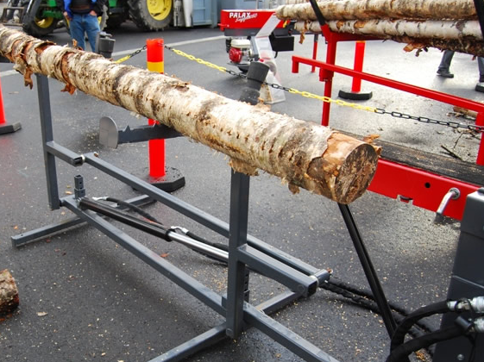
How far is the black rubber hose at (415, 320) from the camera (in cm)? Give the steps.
Edges: (390, 343), (446, 303)
Actual size ~ 22.4 cm
Size in the image = sqrt((446 - 390)**2 + (343 - 303)**2) = 69 px
Focal length ~ 520 px
Depth = focal length * actual size / size in the image = 520 * 22.4 / 69 = 168.8 cm
